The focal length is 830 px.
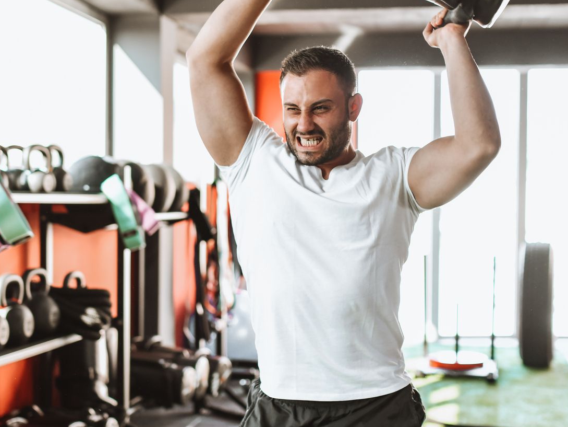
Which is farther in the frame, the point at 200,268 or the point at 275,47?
the point at 275,47

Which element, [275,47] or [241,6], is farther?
[275,47]

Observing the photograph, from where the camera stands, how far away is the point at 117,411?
11.9 feet

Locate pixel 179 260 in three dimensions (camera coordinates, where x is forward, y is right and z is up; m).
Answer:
(5.77, -0.73, -0.33)

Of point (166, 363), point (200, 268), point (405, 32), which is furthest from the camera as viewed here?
point (405, 32)

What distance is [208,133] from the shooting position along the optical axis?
5.62 feet

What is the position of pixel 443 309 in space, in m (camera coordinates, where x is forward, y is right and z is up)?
(7.53, 1.43, -0.87)

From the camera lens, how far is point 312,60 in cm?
167

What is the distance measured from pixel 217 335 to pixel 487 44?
11.1 ft

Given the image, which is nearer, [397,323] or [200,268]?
[397,323]

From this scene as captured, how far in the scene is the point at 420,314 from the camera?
7542 millimetres

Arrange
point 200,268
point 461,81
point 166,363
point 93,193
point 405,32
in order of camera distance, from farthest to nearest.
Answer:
point 405,32, point 200,268, point 166,363, point 93,193, point 461,81

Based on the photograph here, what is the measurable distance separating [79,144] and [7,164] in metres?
1.87

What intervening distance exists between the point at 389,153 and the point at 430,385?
3919 millimetres

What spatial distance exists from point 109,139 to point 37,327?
7.32 feet

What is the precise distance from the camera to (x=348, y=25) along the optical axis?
682cm

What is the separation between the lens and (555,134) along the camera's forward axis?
740cm

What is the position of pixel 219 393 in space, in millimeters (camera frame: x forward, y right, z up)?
(4849, -380, -1062)

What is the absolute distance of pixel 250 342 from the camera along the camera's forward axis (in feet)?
18.9

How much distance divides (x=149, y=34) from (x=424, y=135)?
322 cm

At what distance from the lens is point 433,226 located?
24.7 feet

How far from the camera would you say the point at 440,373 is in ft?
18.6

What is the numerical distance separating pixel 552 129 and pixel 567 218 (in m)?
0.80
